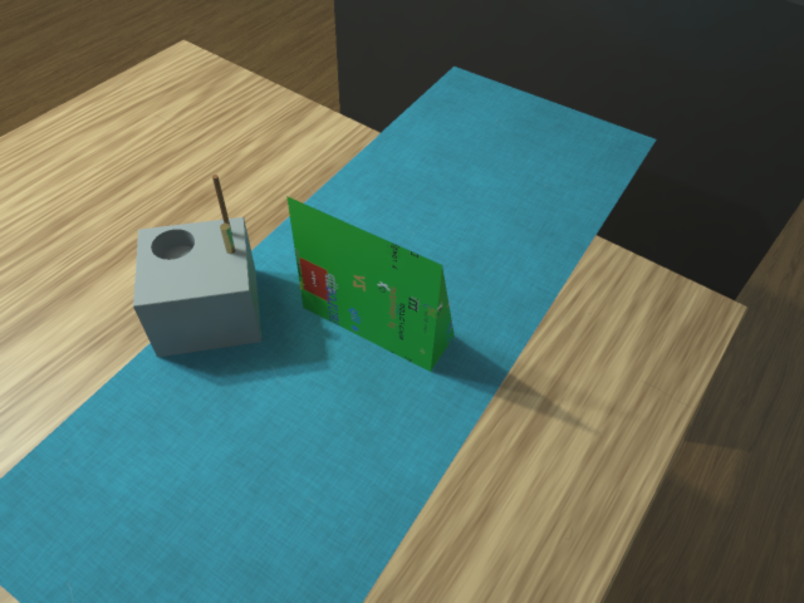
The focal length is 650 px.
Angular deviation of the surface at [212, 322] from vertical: 0 deg
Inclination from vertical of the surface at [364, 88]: 0 deg
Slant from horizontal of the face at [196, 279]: 0 deg
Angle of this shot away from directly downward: 39 deg
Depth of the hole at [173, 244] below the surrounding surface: 0.019 metres
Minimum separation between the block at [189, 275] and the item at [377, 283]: 0.037 metres
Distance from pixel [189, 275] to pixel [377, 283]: 0.142 metres
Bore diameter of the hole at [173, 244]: 0.033 metres
